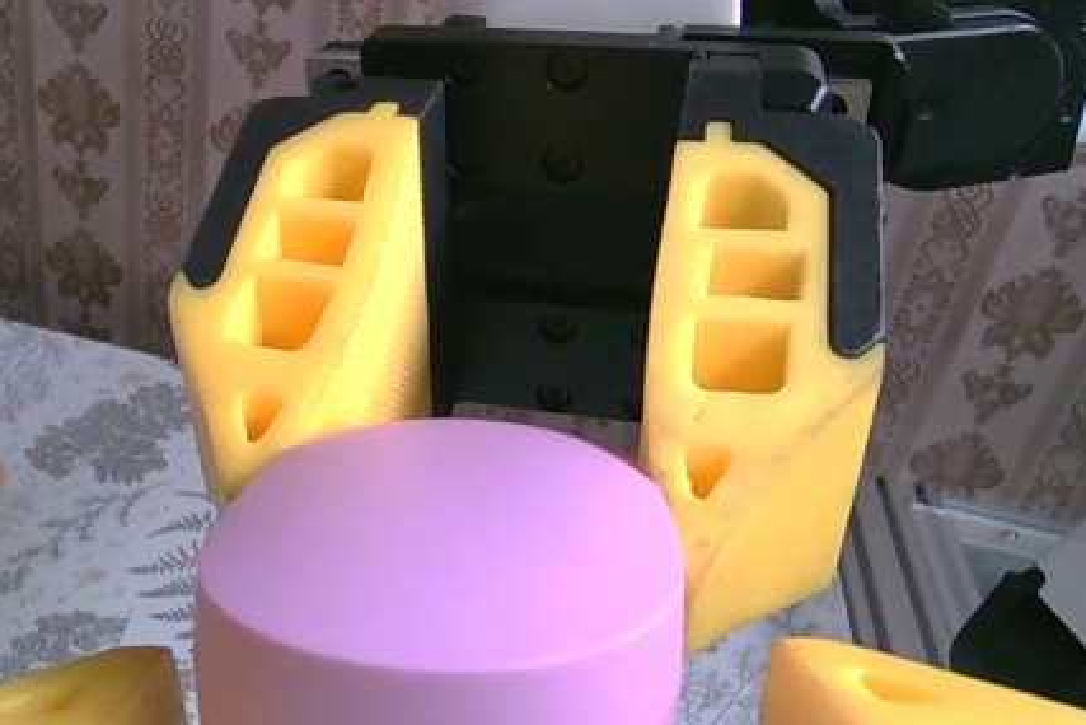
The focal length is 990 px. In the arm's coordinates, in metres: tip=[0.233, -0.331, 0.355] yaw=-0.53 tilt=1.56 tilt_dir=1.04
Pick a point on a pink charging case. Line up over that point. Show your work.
Pink charging case: pixel (441, 667)
Going straight down, the gripper lands at: (472, 687)
Offset right in the picture: about -0.006 m
Offset up in the picture: about -0.022 m, ignoring height (the point only appears above the landing spot because of the viewpoint)
Picture right, in the arm's axes = (cos(yaw), sin(yaw)) = (cos(-0.53), sin(-0.53)) = (0.863, -0.506)
Picture up, in the arm's axes = (-sin(yaw), cos(yaw)) = (0.506, 0.863)
Move = offset right * picture right + offset up * picture up = -0.006 * (0.863, -0.506) + (-0.022) * (0.506, 0.863) = (-0.016, -0.016) m
New position = tip + move = (0.233, -0.331) + (-0.016, -0.016) = (0.217, -0.347) m
Distance to move = sqrt((-0.016)^2 + (-0.016)^2) = 0.023 m
Lined up before moving (within 0.02 m)? 0.023 >= 0.02, so no
